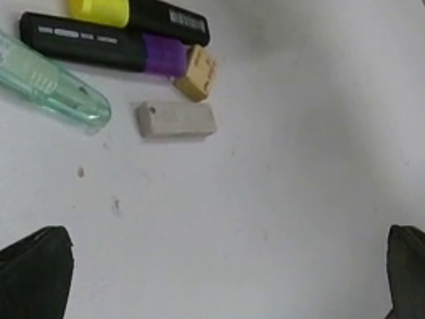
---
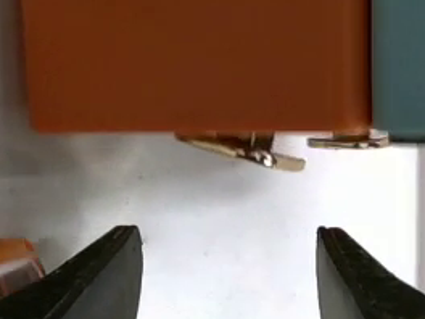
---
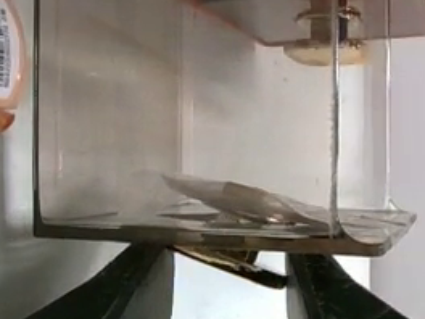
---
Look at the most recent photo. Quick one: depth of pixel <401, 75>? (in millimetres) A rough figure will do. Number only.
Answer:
562
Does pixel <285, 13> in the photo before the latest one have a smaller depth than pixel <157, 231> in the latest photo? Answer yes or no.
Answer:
Yes
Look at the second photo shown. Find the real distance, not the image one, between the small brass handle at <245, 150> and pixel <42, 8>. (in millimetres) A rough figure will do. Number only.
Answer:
50
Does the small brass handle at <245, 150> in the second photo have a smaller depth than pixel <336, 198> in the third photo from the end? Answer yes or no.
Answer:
Yes
